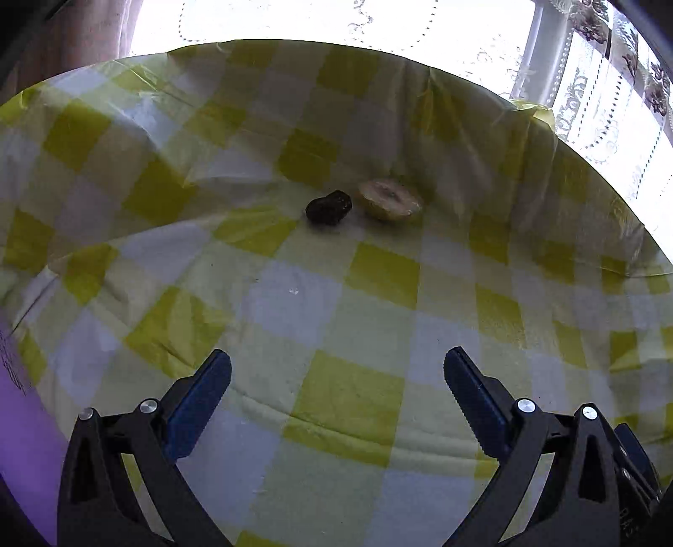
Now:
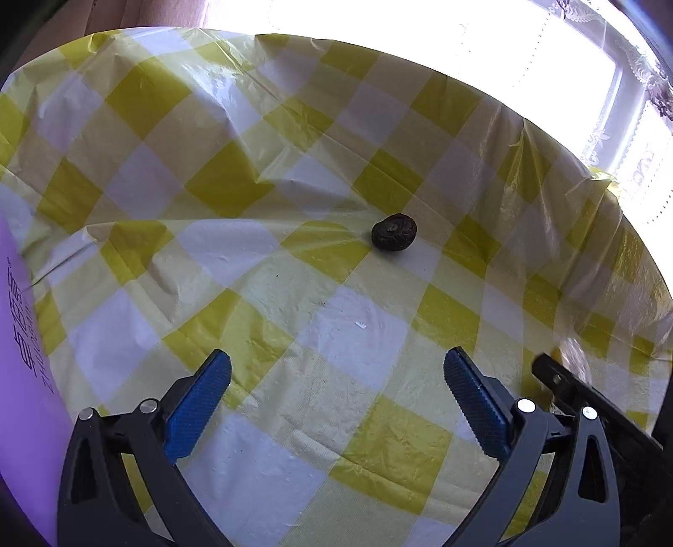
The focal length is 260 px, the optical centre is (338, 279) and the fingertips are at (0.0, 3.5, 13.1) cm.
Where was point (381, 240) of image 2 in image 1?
[316, 215]
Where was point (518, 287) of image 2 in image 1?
[461, 229]
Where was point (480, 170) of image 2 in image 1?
[394, 125]
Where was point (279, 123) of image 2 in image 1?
[197, 128]
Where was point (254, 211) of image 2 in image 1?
[186, 213]
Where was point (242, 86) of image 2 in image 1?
[159, 103]
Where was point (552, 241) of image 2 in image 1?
[485, 177]
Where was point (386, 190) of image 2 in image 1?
[307, 165]
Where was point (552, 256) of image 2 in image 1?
[488, 192]
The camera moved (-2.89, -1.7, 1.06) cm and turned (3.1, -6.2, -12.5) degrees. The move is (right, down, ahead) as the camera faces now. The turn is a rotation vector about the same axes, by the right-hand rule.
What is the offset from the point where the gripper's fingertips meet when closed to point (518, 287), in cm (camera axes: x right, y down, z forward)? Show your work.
Same point in image 1: (461, 229)
Lens distortion: too large to triangulate
Depth ≈ 24.7 cm
Right of the camera ≈ 20.8 cm
Down from the camera ≈ 0.9 cm
From the fingertips = (right, down, depth) - fingertips = (20.8, 0.9, 24.7) - (0.0, 3.5, 13.1) = (20.8, -2.6, 11.6) cm
Would the fingertips close on that exact spot? no
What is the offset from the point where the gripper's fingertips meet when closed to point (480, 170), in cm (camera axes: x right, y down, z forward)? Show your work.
Same point in image 1: (394, 125)
Lens distortion: too large to triangulate
Depth ≈ 21.8 cm
Right of the camera ≈ 14.4 cm
Down from the camera ≈ -11.0 cm
From the fingertips = (right, down, depth) - fingertips = (14.4, -11.0, 21.8) - (0.0, 3.5, 13.1) = (14.4, -14.5, 8.7) cm
Would the fingertips close on that exact spot? no
